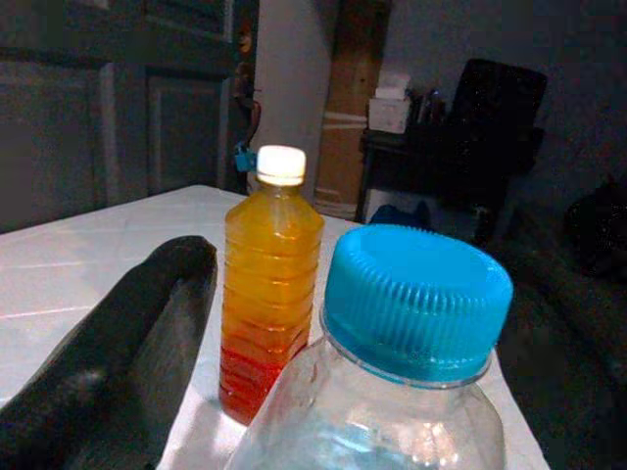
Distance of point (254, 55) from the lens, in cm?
105.3 centimetres

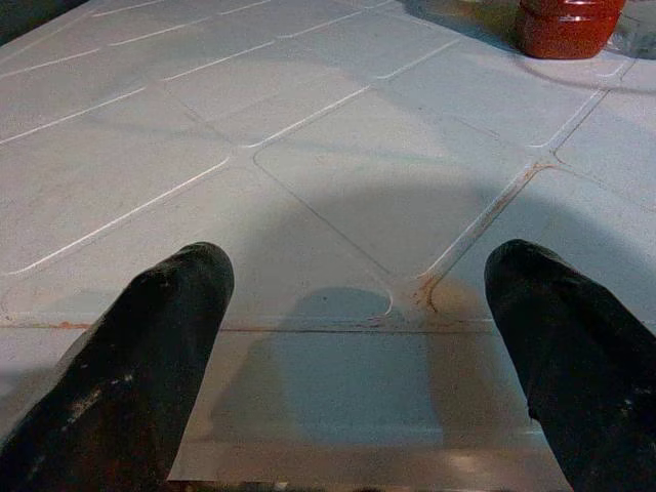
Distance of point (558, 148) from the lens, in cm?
19.7 centimetres

